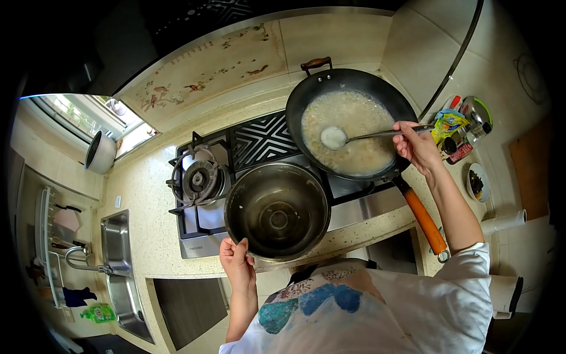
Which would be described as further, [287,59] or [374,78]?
[287,59]

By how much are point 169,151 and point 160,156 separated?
0.059 meters

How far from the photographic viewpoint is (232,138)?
24.01 inches

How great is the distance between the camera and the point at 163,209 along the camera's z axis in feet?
1.919

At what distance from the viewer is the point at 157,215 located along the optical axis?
581 mm

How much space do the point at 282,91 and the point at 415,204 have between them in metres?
0.578

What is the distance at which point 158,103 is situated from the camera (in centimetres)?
50.0

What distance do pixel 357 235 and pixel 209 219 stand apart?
458 millimetres

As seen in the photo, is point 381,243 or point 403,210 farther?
point 381,243

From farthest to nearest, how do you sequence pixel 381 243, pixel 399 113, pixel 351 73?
pixel 381 243 > pixel 351 73 > pixel 399 113

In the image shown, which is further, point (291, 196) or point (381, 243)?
point (381, 243)

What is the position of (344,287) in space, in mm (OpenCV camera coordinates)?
(100, 177, 259)

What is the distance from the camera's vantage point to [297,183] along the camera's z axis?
0.496 meters

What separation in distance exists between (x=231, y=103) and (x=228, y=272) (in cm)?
57.8

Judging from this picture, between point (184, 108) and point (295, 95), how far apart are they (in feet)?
1.477

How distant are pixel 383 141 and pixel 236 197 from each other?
1.321 feet

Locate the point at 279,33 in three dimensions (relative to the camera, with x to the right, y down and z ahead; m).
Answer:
(-0.017, -0.440, 0.398)

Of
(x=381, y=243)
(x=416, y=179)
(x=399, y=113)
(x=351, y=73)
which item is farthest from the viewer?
(x=381, y=243)

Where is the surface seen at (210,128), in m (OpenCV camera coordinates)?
(-0.304, -0.218, 0.664)

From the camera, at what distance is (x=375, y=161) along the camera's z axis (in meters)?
0.407

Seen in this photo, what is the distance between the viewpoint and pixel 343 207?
1997mm

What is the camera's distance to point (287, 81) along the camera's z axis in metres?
0.595

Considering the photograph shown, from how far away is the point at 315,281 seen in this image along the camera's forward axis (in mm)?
315
